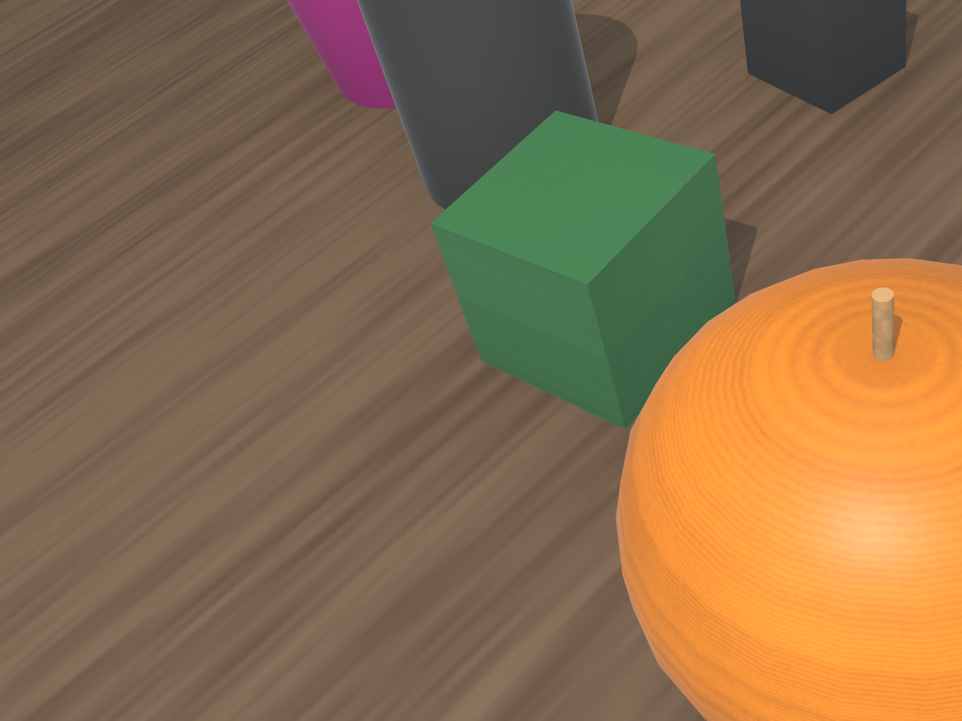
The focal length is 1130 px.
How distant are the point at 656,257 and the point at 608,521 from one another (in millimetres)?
53

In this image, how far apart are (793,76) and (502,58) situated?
8.4 cm

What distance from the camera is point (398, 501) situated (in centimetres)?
24.1

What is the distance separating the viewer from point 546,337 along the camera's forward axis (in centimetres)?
23.4

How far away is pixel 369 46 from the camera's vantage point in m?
0.333

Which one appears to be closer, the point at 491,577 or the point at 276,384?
the point at 491,577

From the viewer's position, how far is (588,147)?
0.239 m

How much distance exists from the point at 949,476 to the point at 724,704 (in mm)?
43

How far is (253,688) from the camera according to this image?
0.218m

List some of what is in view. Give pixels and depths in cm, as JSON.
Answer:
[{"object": "block", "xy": [589, 260], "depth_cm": 21.4}]

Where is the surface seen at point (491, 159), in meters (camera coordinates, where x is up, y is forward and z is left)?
(0.051, 0.286, -0.003)

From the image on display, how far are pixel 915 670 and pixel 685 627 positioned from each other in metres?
0.029

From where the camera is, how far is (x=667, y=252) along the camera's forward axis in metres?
0.226

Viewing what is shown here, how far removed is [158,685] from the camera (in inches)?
8.81

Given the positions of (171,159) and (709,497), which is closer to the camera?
(709,497)

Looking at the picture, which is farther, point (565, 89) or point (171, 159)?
point (171, 159)

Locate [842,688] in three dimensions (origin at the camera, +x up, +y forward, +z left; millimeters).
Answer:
(-39, 134, -43)

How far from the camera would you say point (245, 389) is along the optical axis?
27.8cm
